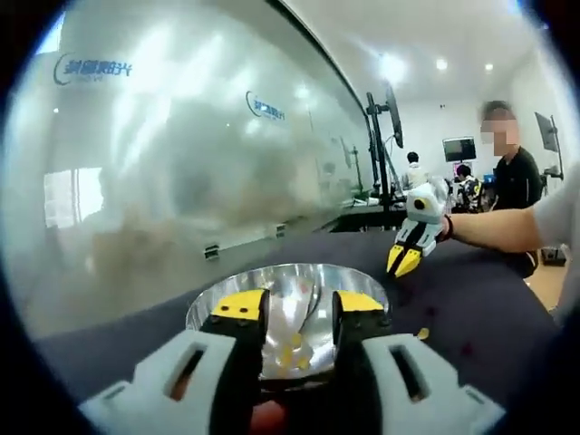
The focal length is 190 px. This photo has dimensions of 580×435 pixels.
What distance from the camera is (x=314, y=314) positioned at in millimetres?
211

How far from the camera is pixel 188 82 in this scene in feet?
1.270

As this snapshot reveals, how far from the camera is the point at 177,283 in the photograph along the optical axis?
0.383 m

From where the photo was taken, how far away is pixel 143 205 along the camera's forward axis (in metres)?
0.321

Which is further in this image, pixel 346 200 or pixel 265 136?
pixel 346 200

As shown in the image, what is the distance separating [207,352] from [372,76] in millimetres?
2982

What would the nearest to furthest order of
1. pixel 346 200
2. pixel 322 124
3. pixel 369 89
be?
pixel 322 124 < pixel 346 200 < pixel 369 89

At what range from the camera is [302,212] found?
960 mm

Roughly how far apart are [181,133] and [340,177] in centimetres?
133.7

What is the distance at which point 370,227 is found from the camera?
1.229m

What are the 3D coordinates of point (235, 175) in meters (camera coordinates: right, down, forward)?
(-0.189, -0.105, 0.573)

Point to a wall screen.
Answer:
(459, 148)

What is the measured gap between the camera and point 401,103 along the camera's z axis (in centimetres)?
304.1

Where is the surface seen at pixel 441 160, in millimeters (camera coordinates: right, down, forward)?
(2851, -939, 2852)

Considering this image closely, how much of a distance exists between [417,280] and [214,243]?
0.514 metres

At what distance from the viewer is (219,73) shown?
0.481 meters

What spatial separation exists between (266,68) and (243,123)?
369 mm

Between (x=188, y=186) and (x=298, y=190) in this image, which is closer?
(x=188, y=186)
